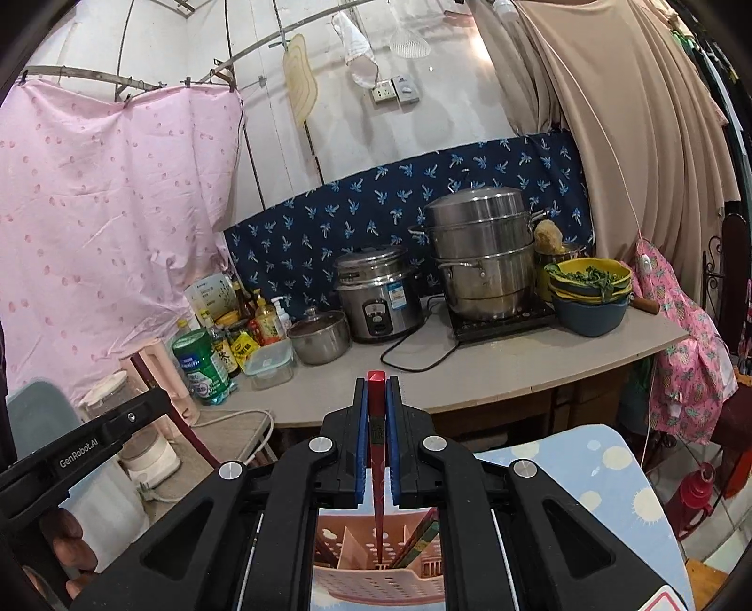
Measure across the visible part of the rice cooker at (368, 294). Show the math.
Actual size ≈ 23.0 cm
Opposite edges: (339, 299), (416, 288)
Apparent size = √((416 − 339)² + (299 − 288)²) = 78 px
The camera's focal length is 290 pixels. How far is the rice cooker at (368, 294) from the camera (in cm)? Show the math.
Depth = focal length × actual size ÷ apparent size = 290 × 23.0 ÷ 78 = 85.5 cm
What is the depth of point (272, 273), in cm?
116.4
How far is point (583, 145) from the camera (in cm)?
67.9
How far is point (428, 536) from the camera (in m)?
0.150
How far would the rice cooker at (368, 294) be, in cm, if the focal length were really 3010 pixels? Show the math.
Depth = focal length × actual size ÷ apparent size = 3010 × 23.0 ÷ 78 = 887.6 cm
